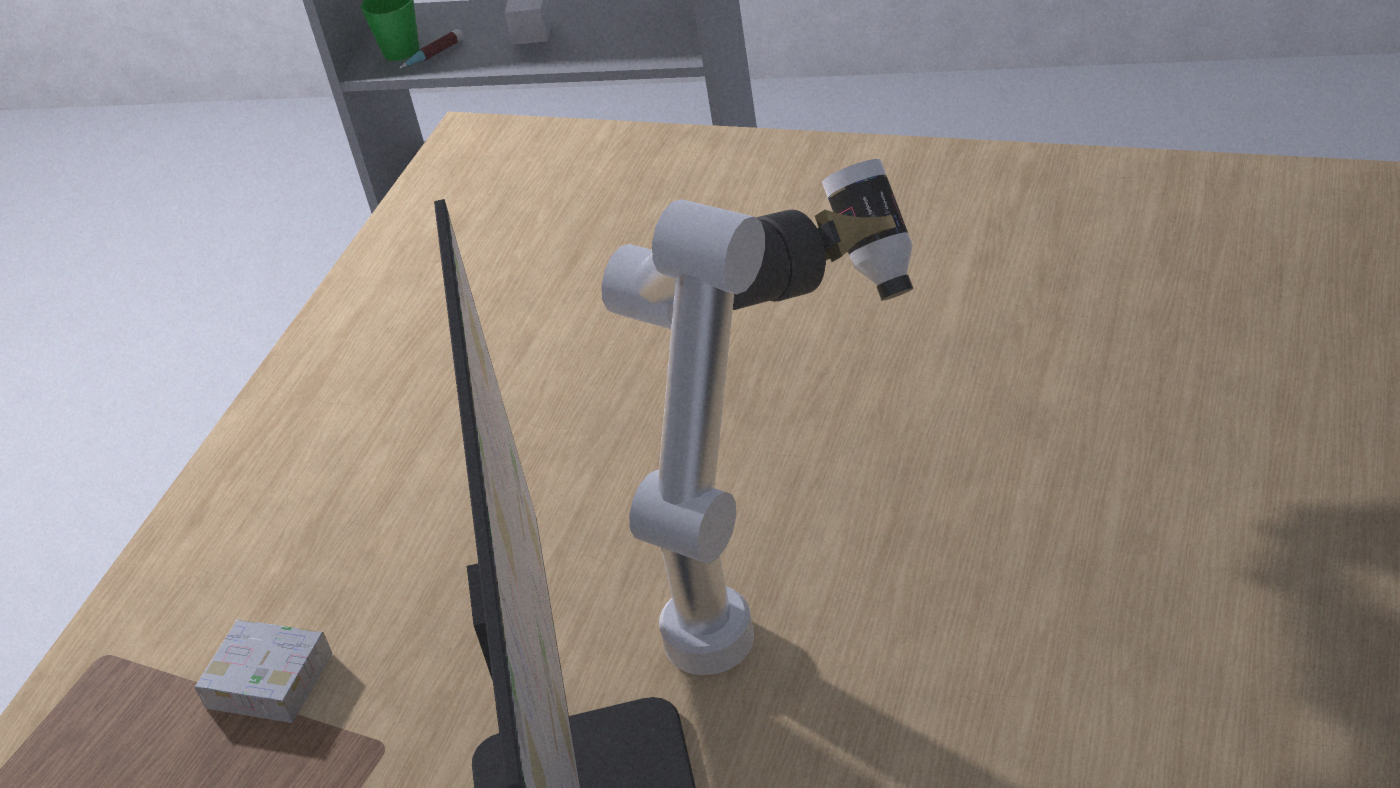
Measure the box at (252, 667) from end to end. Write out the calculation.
Real span ≈ 9.3 cm
Edges: (211, 661), (317, 679)
Apparent span = √((317 - 211)² + (679 - 661)²) = 108 px
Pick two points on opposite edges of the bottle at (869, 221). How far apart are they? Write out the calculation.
Real span ≈ 12.0 cm
Edges: (849, 166), (897, 295)
Apparent span = √((897 - 849)² + (295 - 166)²) = 138 px
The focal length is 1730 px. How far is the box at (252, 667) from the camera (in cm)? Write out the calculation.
Depth = focal length · real span / apparent span = 1730 · 9.3 / 108 = 149.0 cm
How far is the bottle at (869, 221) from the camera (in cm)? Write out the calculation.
Depth = focal length · real span / apparent span = 1730 · 12.0 / 138 = 150.4 cm
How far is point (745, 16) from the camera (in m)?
3.691
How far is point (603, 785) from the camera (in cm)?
134.7
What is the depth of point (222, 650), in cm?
148.5
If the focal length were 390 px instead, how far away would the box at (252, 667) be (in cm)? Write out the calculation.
Depth = focal length · real span / apparent span = 390 · 9.3 / 108 = 33.6 cm
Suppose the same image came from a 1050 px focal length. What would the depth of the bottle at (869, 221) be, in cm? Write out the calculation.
Depth = focal length · real span / apparent span = 1050 · 12.0 / 138 = 91.3 cm
